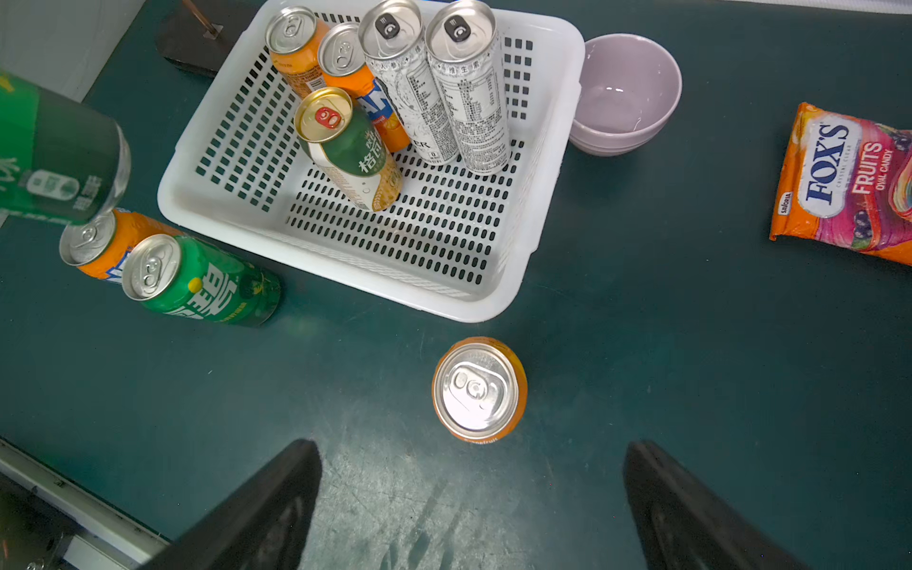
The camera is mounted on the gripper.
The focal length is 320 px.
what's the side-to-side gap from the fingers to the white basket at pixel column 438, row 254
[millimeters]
31 to the left

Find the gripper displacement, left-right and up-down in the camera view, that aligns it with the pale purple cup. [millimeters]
175 to the right; 118 up

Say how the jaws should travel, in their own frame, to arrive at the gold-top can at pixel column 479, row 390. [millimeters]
8 to the right; 63 down; 91 forward

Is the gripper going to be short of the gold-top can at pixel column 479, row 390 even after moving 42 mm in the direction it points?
Yes

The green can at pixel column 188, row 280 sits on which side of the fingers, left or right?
left

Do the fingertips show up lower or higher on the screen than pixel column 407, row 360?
Lower

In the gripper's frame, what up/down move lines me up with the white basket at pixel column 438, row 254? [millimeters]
49 down

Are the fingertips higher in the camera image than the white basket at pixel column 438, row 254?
No

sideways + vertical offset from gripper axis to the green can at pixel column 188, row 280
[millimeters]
237 to the left; 34 down

